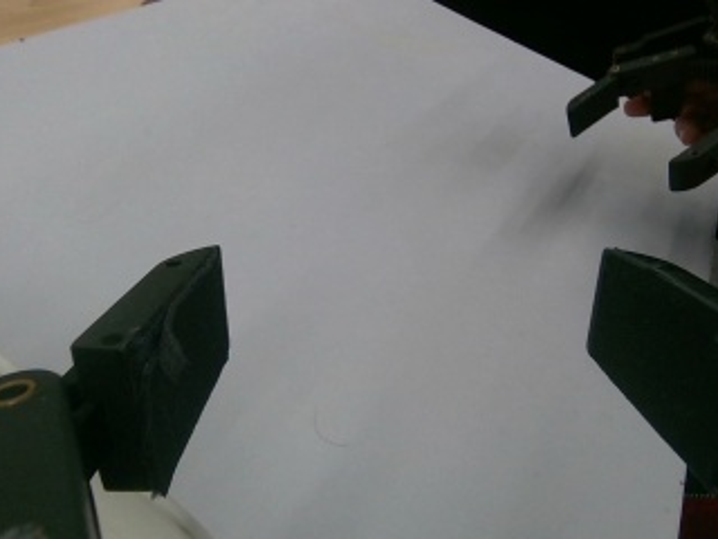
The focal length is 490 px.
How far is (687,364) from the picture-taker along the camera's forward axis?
7.9 cm

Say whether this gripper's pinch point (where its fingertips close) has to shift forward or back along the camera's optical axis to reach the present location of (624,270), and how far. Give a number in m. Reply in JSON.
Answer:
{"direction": "back", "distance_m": 0.019}

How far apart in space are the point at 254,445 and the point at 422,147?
0.848ft

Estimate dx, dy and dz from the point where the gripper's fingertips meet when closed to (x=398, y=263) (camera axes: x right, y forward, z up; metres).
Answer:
(0.014, 0.186, 0.005)

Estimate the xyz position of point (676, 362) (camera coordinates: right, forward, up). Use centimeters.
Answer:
(5.3, 8.1, -1.6)

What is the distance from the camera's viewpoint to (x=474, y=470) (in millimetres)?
228

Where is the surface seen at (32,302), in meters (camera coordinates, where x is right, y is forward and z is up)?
(-0.154, 0.228, -0.015)

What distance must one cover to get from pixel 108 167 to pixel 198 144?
58mm

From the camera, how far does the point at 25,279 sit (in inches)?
9.22

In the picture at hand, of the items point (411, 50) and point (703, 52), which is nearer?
point (703, 52)

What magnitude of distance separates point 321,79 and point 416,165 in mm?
117

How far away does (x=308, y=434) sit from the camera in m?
0.22

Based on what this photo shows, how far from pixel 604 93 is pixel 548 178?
3.26 inches

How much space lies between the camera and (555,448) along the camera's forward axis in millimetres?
245

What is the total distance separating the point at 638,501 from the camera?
0.24 m

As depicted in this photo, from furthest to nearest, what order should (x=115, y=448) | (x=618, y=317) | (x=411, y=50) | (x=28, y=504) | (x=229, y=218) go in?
1. (x=411, y=50)
2. (x=229, y=218)
3. (x=618, y=317)
4. (x=115, y=448)
5. (x=28, y=504)

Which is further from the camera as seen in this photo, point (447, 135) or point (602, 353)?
point (447, 135)

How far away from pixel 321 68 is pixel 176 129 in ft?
0.49

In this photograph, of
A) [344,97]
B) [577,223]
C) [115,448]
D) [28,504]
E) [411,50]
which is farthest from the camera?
[411,50]

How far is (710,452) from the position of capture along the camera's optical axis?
0.07 meters

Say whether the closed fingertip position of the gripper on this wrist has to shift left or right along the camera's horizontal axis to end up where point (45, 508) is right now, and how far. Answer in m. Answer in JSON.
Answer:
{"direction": "left", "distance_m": 0.040}

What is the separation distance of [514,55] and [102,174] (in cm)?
43.0

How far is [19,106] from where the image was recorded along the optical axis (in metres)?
0.31

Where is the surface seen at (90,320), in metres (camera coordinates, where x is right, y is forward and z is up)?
(-0.127, 0.229, -0.024)

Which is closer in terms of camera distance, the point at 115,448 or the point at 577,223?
the point at 115,448

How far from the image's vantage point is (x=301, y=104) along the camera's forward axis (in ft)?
1.24

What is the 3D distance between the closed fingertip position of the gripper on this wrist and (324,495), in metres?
0.13
